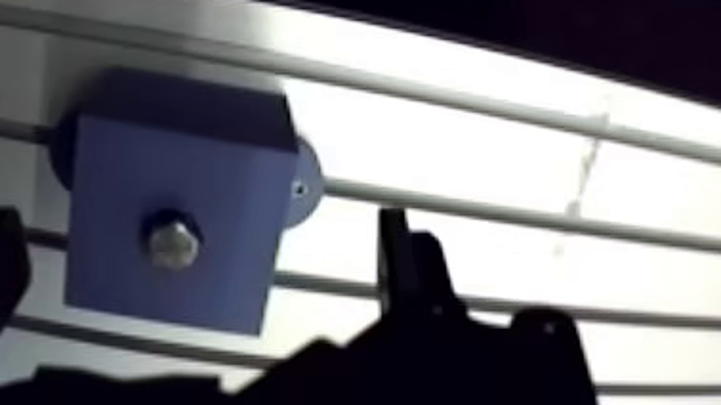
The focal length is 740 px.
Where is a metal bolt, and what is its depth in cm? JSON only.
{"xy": [172, 241], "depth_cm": 24.0}
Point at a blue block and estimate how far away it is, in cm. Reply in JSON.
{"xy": [185, 140], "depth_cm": 23.7}
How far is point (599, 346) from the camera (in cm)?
37.4
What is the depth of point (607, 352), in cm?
37.6
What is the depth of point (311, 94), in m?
0.308
